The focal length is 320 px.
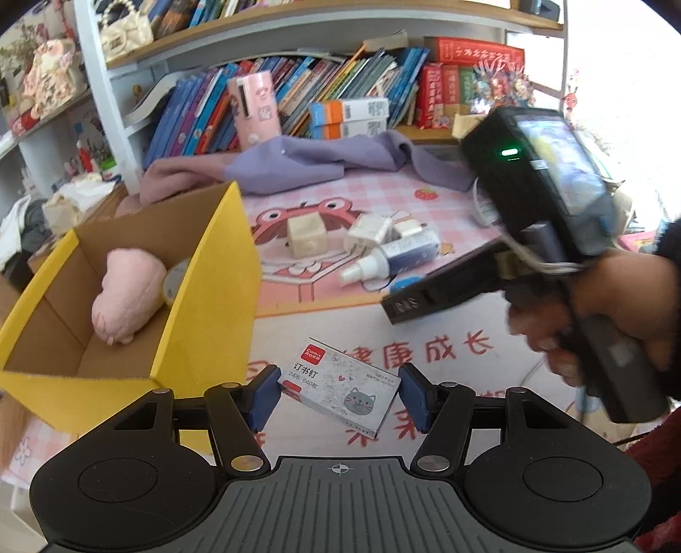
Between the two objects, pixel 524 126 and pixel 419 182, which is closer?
pixel 524 126

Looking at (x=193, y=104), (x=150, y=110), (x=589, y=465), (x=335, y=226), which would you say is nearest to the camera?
(x=589, y=465)

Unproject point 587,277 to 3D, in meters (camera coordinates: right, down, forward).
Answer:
(0.108, -0.007, 0.110)

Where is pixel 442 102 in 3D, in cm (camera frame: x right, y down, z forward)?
(21.7, -41.3, 57.1)

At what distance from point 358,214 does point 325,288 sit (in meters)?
0.149

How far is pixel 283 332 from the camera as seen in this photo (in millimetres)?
295

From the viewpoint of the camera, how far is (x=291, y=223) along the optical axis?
37.6cm

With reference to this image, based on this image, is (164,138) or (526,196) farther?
(164,138)

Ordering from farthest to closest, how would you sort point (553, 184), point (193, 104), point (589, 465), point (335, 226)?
point (193, 104), point (335, 226), point (553, 184), point (589, 465)

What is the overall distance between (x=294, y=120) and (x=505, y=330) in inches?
21.50

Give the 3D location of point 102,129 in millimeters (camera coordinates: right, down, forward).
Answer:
(-664, -453, 602)

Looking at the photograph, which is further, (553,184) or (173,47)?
(173,47)

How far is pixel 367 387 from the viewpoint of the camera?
0.139m

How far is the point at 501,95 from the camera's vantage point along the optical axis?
0.479 metres

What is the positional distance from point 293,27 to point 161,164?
429 mm

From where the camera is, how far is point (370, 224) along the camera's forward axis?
0.362m

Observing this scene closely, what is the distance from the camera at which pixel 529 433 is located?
0.063 meters

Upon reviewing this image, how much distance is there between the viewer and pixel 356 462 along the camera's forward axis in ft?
0.199

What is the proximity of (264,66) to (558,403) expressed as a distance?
69.3cm

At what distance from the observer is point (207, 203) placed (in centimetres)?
28.5

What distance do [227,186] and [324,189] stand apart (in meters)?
0.244

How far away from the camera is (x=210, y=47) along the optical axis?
0.559m

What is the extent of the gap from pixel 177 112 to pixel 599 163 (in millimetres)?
810
